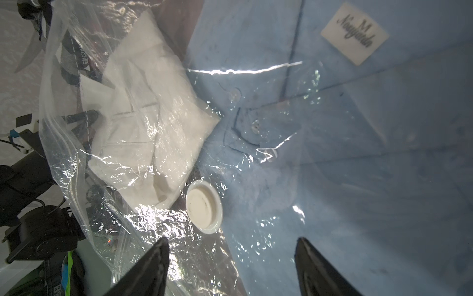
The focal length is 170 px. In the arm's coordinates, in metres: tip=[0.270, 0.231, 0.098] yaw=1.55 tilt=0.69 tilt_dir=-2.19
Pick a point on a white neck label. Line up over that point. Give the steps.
White neck label: at (354, 33)
Where the gripper would land: (275, 202)
Gap right in the picture ≈ 0.051 m
Gap up in the picture ≈ 0.118 m
Picture right, in the arm's axes = (cos(yaw), sin(yaw)) = (cos(1.55), sin(1.55)) = (0.021, 1.000)
Picture up, in the arm's axes = (-sin(yaw), cos(yaw)) = (-1.000, 0.021)
Move = gap right × picture right + gap up × picture up = 0.051 × (0.021, 1.000) + 0.118 × (-1.000, 0.021) = (-0.117, 0.053) m
Goal = tip + move = (0.270, 0.231) + (-0.117, 0.053) = (0.153, 0.284) m
Distance to move = √((-0.117)² + 0.053²) = 0.128 m
Lined up already (within 0.02 m)? 0.128 ≥ 0.02, so no
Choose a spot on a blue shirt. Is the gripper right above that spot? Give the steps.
Blue shirt: at (371, 166)
Where the gripper would land: (275, 202)
Gap right in the picture ≈ 0.065 m
Gap up in the picture ≈ 0.038 m
Picture right, in the arm's axes = (cos(yaw), sin(yaw)) = (cos(1.55), sin(1.55)) = (0.021, 1.000)
Picture up, in the arm's axes = (-sin(yaw), cos(yaw)) = (-1.000, 0.021)
Move = gap right × picture right + gap up × picture up = 0.065 × (0.021, 1.000) + 0.038 × (-1.000, 0.021) = (-0.037, 0.066) m
Goal = tip + move = (0.270, 0.231) + (-0.037, 0.066) = (0.233, 0.297) m
Distance to move = √((-0.037)² + 0.066²) = 0.076 m
Lined up (within 0.02 m)? 0.076 ≥ 0.02, so no
